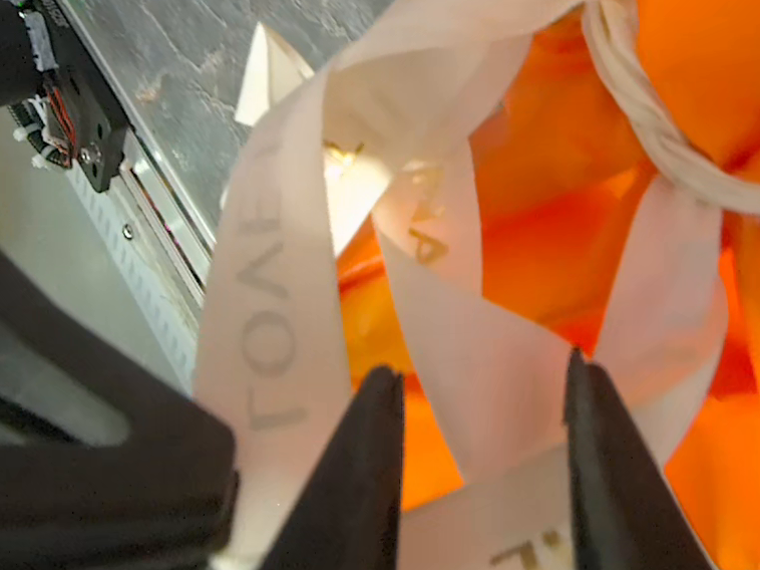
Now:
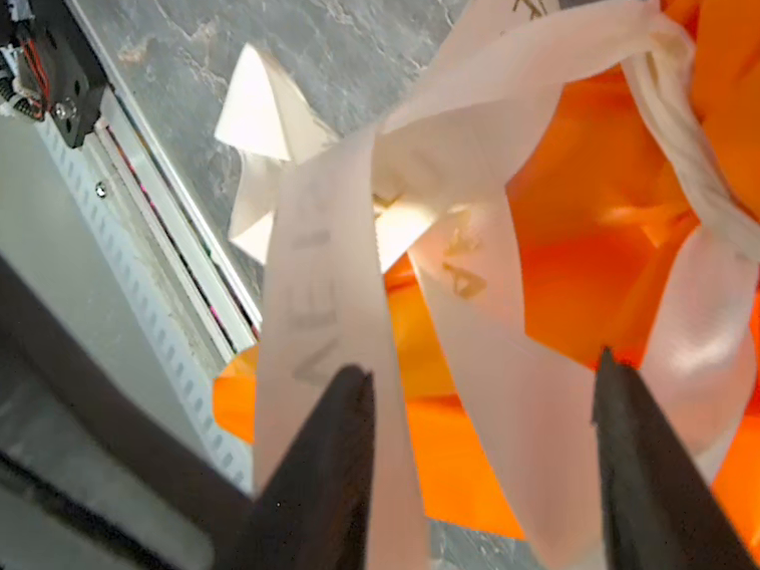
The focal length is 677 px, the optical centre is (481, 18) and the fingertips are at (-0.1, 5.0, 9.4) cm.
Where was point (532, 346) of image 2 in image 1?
[487, 307]
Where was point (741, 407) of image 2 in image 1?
[712, 369]
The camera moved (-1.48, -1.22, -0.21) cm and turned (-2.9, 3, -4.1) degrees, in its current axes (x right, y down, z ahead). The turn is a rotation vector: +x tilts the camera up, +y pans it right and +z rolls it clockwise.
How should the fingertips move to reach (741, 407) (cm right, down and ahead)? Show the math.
Match in image 1: (712, 369)
Lens distortion: small
With the camera's turn undone = (712, 369) rotated by (2.9, -3, 4.1) degrees = (645, 335)
Disparity in x = 645 - 741 = -96 px
Pixels from centre = 645 - 481 = 164 px
Depth = (focal length * move right - pixels from centre * move ahead) / disparity = (677 * (-1.48) - 164 * (-0.21)) / (-96) = (-1001.96 - (-34.44)) / (-96) = -967.52 / (-96) = 10.1 cm
Right of the camera ~ 3.9 cm
Down from the camera ~ 5.5 cm
From the fingertips = (right, down, depth) - fingertips = (3.9, 5.5, 10.1) - (-0.1, 5.0, 9.4) = (4.0, 0.5, 0.7) cm
Between the fingers? maybe
